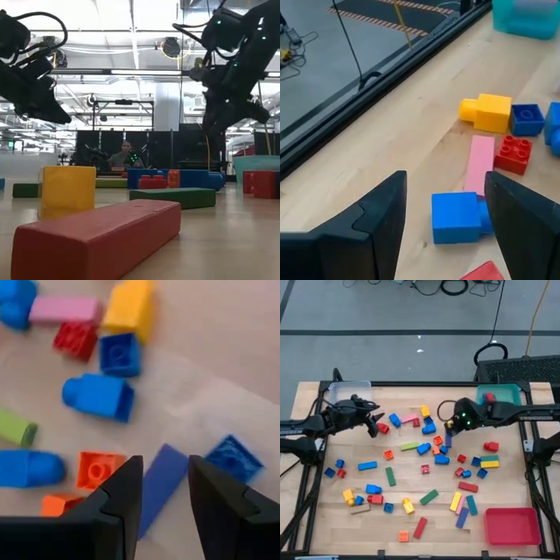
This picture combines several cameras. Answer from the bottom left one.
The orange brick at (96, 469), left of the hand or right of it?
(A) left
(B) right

A

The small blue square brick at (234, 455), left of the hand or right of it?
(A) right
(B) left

A

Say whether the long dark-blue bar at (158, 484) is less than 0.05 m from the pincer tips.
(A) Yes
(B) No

B

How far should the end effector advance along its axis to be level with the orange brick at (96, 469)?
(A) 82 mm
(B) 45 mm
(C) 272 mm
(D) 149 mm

A

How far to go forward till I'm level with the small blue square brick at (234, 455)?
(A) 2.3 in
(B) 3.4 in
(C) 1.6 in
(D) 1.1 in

A

